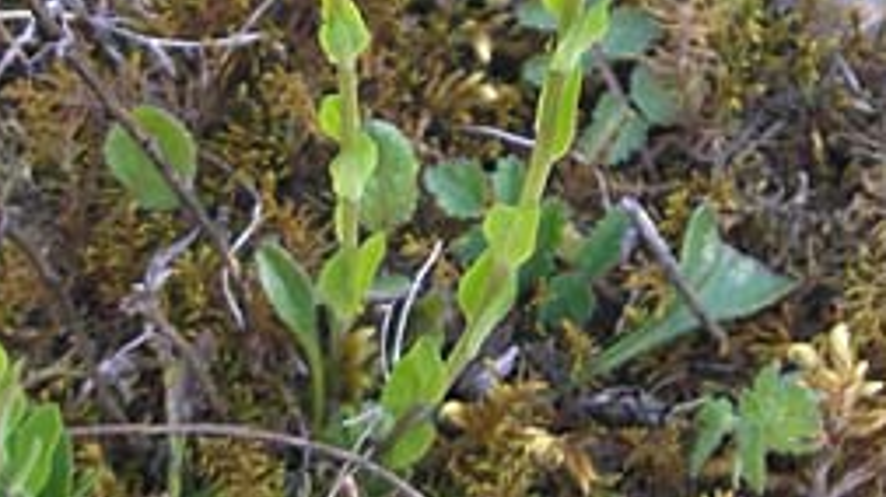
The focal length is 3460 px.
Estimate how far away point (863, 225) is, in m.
0.386
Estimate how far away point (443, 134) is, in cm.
39.4
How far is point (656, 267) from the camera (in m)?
0.379
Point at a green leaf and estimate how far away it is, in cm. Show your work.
Pixel: (712, 292)
Endpoints: (593, 372), (751, 257)
Apparent size = sqrt((751 - 593)**2 + (372 - 257)**2) = 195 px
Real size ~ 2.1 cm
Distance = focal length * real size / apparent size = 3460 * 2.1 / 195 = 37.3 cm
